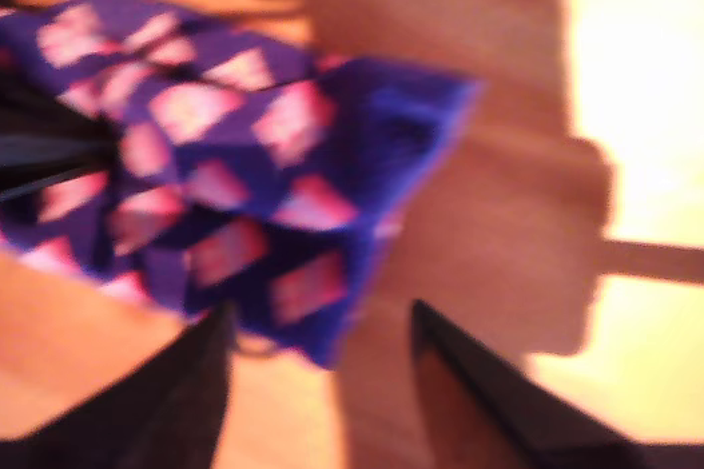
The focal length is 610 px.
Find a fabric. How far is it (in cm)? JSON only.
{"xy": [207, 102], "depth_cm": 16.5}
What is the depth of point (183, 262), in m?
0.188
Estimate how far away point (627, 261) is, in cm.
16.7
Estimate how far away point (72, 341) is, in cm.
23.5
